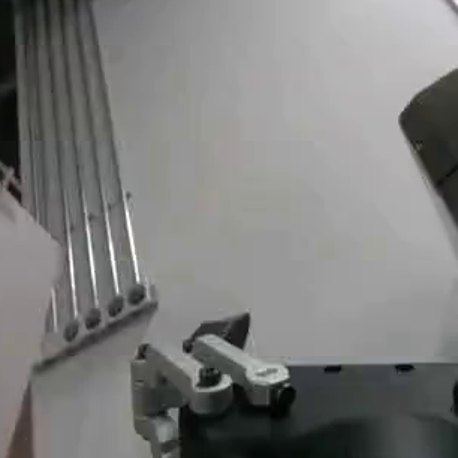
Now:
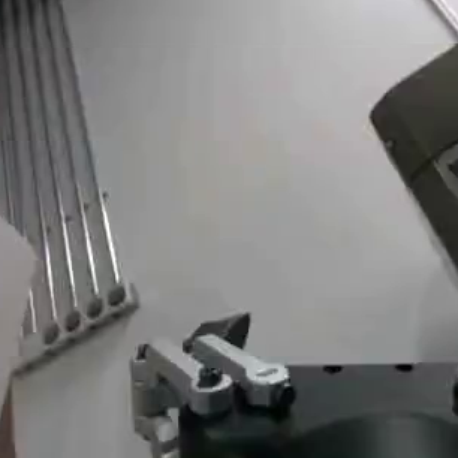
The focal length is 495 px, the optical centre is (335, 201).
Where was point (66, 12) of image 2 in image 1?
[96, 15]
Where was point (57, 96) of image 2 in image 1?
[85, 97]
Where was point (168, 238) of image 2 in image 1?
[189, 239]
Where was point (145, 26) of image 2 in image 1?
[173, 29]
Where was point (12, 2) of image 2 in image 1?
[45, 4]
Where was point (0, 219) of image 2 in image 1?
[28, 215]
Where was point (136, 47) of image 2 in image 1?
[163, 50]
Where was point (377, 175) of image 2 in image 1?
[400, 181]
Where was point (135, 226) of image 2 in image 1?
[157, 226]
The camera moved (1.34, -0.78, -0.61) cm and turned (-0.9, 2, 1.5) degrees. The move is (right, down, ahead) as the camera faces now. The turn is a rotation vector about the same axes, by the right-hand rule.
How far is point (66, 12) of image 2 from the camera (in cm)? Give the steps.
In image 1: (96, 15)
Lens distortion: small
With the camera's turn undone = (96, 15) rotated by (0.9, -2, -1.5) degrees = (68, 9)
Shift in y = 9 - 12 = -3 px, too small to triangulate
Depth by eye ≈ 232.5 cm
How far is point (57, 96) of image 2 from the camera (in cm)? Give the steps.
In image 1: (85, 97)
Lens distortion: small
With the camera's turn undone = (85, 97) rotated by (0.9, -2, -1.5) degrees = (59, 94)
Shift in x = 59 - 57 = 2 px, too small to triangulate
Depth by eye ≈ 206.5 cm
